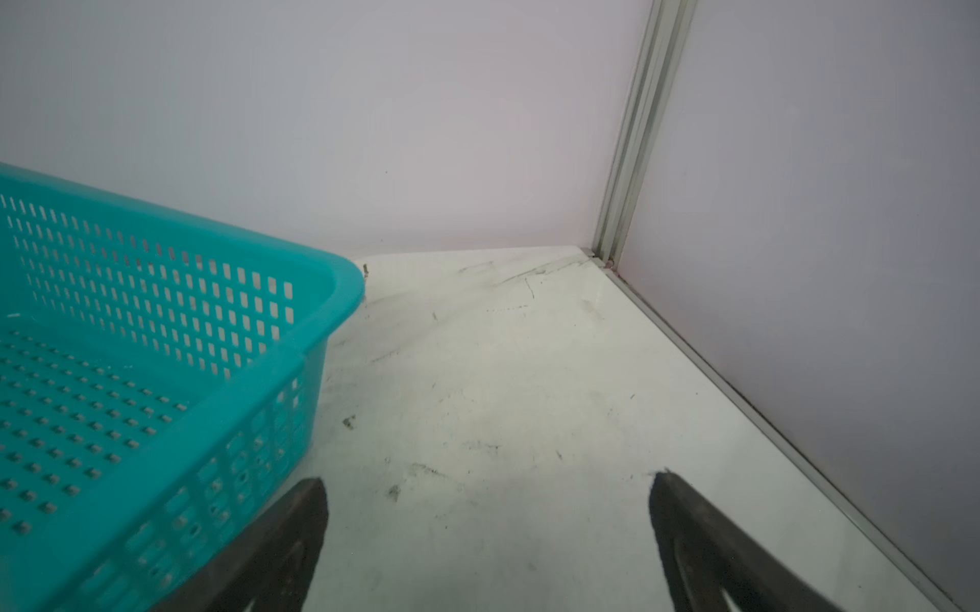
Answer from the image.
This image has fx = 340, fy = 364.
Q1. Determine if the end effector, advanced 0.2 m along its pointing direction, would still be short of the teal basket located at (168, 317). True or false?
A1. False.

